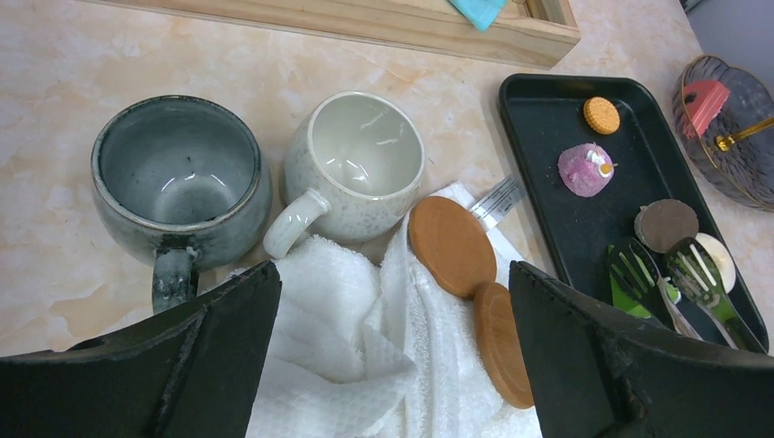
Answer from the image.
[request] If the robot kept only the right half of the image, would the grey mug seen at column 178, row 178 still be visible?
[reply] No
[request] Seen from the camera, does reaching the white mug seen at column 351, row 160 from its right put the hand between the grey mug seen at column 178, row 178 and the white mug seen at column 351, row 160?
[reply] No
